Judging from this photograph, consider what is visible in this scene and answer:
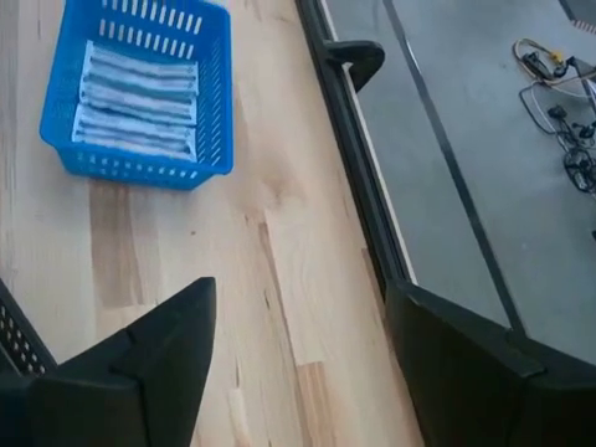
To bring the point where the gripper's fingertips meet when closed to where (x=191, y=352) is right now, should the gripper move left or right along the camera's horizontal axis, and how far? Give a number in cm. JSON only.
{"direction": "left", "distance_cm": 2.3}

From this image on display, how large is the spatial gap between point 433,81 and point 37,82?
2.153 meters

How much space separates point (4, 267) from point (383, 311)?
27.8 centimetres

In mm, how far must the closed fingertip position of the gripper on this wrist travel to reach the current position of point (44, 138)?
184

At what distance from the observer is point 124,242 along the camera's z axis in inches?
10.41

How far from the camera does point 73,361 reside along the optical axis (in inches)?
2.35

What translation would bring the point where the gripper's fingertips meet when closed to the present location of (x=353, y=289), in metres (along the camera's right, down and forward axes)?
(0.044, 0.036, 0.230)

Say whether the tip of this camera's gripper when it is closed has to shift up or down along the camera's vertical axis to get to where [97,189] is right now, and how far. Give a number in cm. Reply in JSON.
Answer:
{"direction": "up", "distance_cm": 4.3}

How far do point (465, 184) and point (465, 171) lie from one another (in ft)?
0.236

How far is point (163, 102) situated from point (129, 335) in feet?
0.936

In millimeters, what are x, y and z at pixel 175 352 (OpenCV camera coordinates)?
(-22, 23, 71)

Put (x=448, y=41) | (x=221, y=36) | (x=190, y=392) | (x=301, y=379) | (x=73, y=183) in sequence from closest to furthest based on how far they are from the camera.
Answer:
1. (x=190, y=392)
2. (x=73, y=183)
3. (x=301, y=379)
4. (x=221, y=36)
5. (x=448, y=41)

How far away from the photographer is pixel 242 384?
0.267 m

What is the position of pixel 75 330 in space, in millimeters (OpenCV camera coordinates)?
(-134, 65, 231)

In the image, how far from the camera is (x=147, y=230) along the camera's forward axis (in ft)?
0.904

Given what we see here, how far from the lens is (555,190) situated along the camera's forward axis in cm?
225.8

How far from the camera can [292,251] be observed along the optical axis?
0.326 metres

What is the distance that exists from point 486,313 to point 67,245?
1697mm

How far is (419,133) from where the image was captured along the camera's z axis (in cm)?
190.6

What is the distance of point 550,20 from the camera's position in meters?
3.135

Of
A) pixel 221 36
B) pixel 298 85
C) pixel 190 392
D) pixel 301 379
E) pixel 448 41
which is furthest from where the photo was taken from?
pixel 448 41

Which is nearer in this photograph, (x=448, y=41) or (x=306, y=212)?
(x=306, y=212)

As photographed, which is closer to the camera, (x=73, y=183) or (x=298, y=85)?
(x=73, y=183)

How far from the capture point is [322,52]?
0.413 meters

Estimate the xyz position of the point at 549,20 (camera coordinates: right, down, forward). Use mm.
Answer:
(1852, -1502, 3124)

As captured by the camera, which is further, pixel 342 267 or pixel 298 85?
pixel 298 85
